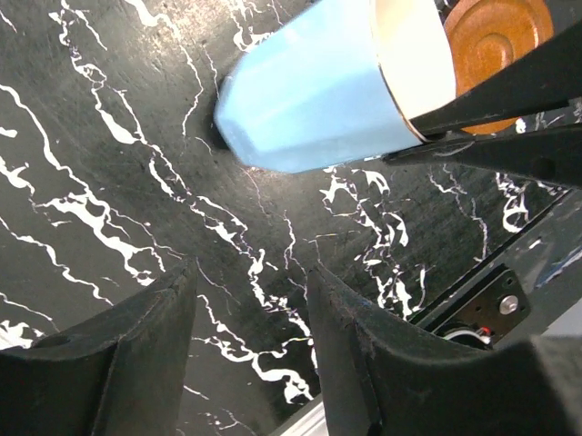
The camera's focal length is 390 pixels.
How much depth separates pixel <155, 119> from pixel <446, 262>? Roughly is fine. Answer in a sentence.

It's 118 millimetres farther away.

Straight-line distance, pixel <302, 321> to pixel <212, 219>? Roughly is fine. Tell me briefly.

Roughly 120 millimetres in a straight line.

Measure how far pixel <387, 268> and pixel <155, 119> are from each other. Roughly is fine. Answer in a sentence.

It's about 224 millimetres.

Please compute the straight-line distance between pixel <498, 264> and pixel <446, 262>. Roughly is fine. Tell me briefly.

Around 66 millimetres.

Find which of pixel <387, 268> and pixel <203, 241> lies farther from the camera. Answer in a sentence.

It's pixel <387, 268>.

